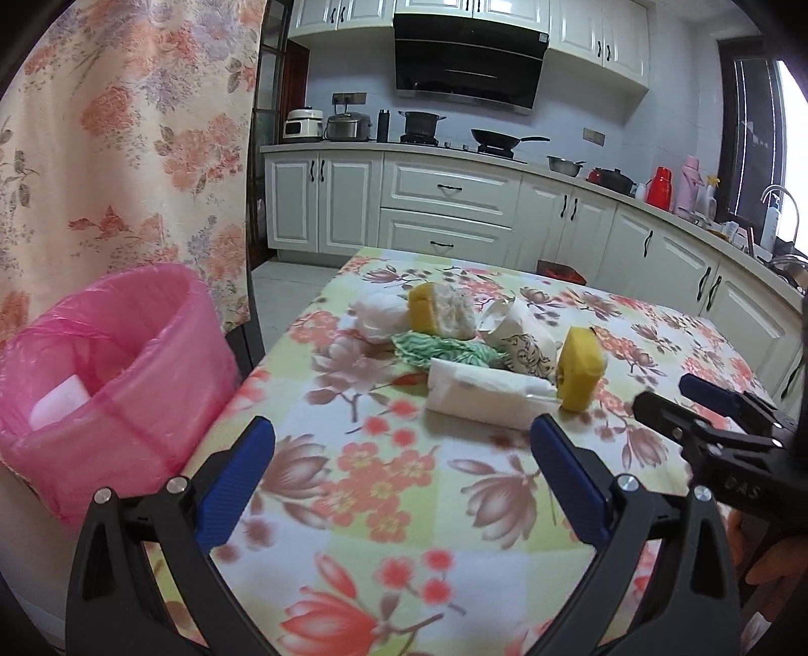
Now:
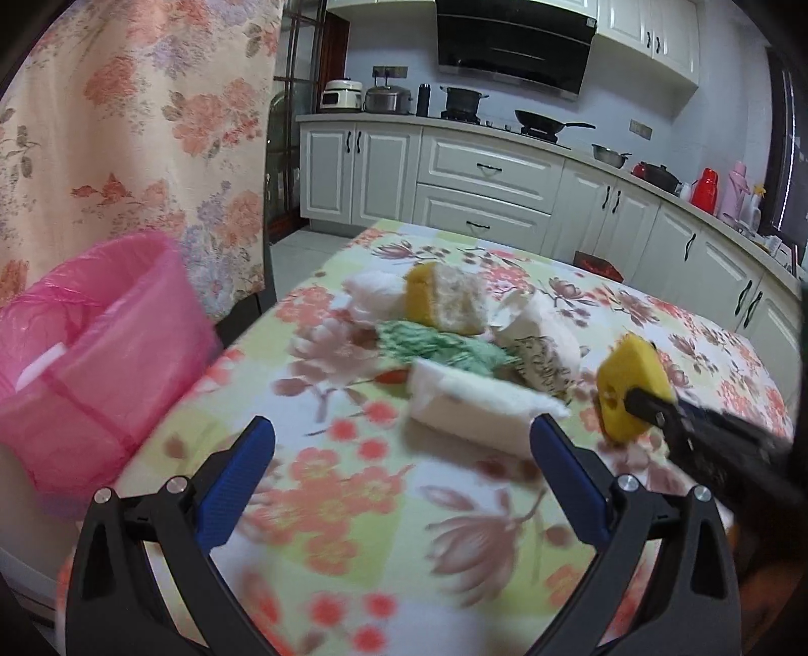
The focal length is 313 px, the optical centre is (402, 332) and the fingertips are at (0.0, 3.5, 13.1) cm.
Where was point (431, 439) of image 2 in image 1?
[448, 423]
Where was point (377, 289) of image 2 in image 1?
[385, 308]
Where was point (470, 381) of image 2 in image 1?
[477, 370]
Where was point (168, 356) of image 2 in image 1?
[205, 380]
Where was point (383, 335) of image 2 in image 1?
[397, 345]
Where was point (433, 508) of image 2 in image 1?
[462, 476]
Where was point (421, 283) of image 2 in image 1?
[423, 300]
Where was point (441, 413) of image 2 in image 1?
[456, 400]
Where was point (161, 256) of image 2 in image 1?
[192, 286]
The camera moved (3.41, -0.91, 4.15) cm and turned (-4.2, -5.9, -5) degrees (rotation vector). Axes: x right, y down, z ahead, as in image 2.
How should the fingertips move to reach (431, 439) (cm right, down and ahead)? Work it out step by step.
In image 1: (448, 423)
Lens distortion: small
Without the rotation = (448, 423) rotated by (4.2, 5.9, 5) degrees = (473, 405)
Disparity in x = 473 - 431 = 42 px
Pixels from centre = 473 - 402 = 71 px
Depth = (focal length * move right - pixels from centre * move ahead) / disparity = (313 * 3.41 - 71 * 4.15) / 42 = (1067.33 - 294.65) / 42 = 772.68 / 42 = 18.4 cm
Right of the camera ≈ 1.8 cm
Down from the camera ≈ 6.6 cm
From the fingertips = (right, down, depth) - fingertips = (1.8, 6.6, 18.4) - (0.0, 3.5, 13.1) = (1.8, 3.1, 5.3) cm
If I closed now, would that point be between the fingertips? no
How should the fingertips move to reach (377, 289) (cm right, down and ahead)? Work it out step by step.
In image 1: (385, 308)
Lens distortion: small
Without the rotation = (385, 308) rotated by (4.2, 5.9, 5) degrees = (420, 285)
Disparity in x = 420 - 377 = 43 px
Pixels from centre = 420 - 402 = 18 px
Depth = (focal length * move right - pixels from centre * move ahead) / disparity = (313 * 3.41 - 18 * 4.15) / 43 = (1067.33 - 74.7) / 43 = 992.63 / 43 = 23.1 cm
Right of the camera = (x - centre x) * depth / focal length = (377 - 402) * 23.1 / 313 = -1.8 cm
Down from the camera = (y - centre y) * depth / focal length = (289 - 332) * 23.1 / 313 = -3.2 cm
From the fingertips = (right, down, depth) - fingertips = (-1.8, -3.2, 23.1) - (0.0, 3.5, 13.1) = (-1.8, -6.7, 10.0) cm
If I closed now, would that point be between the fingertips? no
